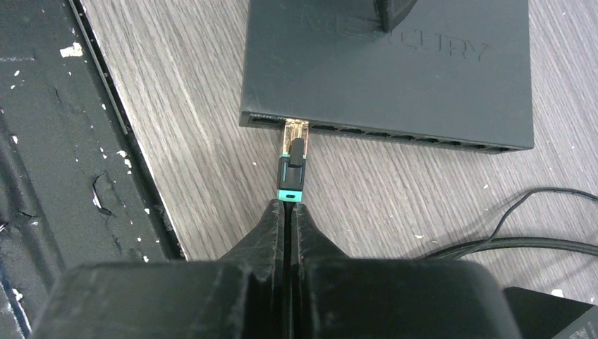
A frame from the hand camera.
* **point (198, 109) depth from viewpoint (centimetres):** 15
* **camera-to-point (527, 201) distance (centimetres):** 19
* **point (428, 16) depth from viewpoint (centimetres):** 16
